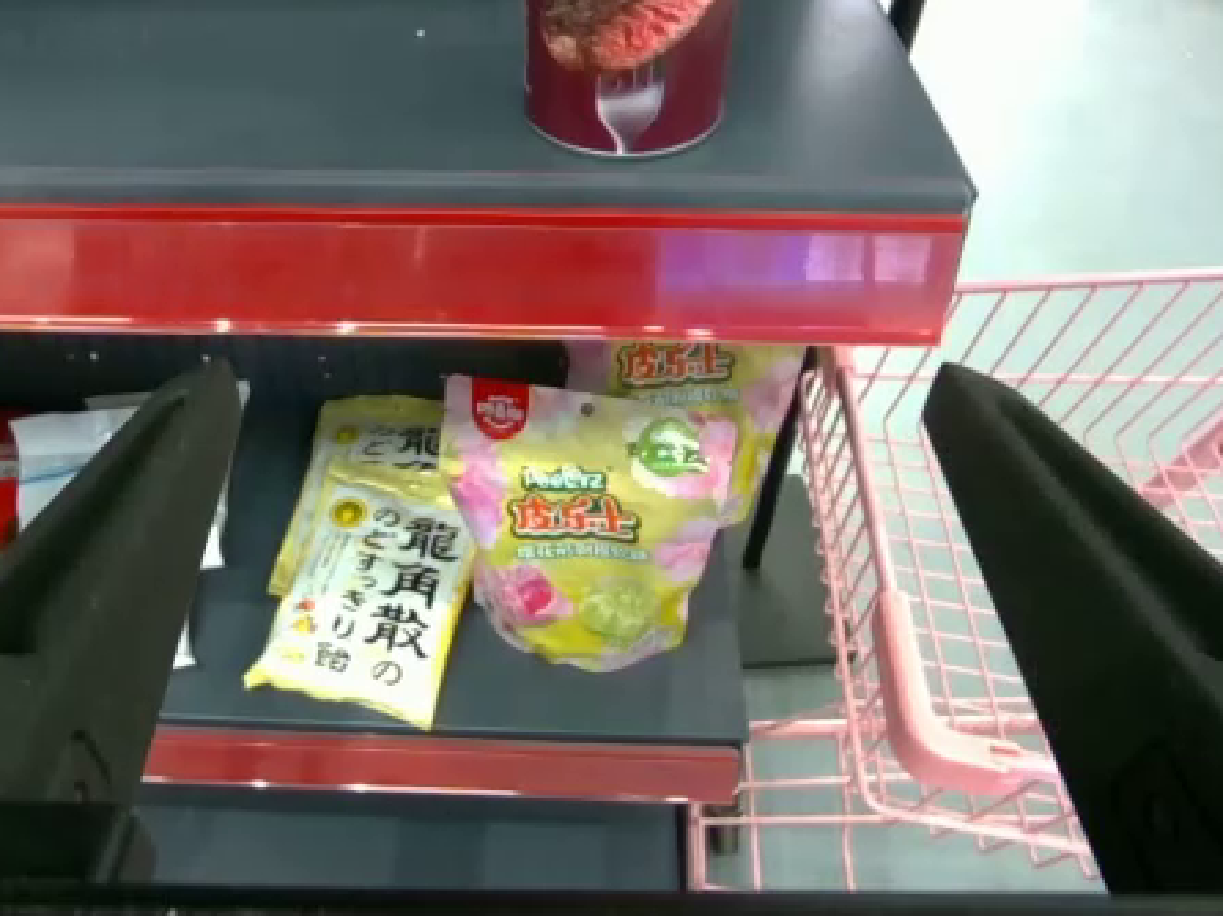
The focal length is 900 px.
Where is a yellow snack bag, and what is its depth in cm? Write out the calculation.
Location: (363, 629)
Endpoints: (338, 701), (398, 471)
Size in the image = √((398 − 338)² + (701 − 471)²) = 238 px
Actual size ≈ 17.8 cm
Distance = focal length × actual size ÷ size in the image = 900 × 17.8 ÷ 238 = 67.3 cm
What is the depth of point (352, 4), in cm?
37.2
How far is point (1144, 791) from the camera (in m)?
0.09
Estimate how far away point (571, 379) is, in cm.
66.6
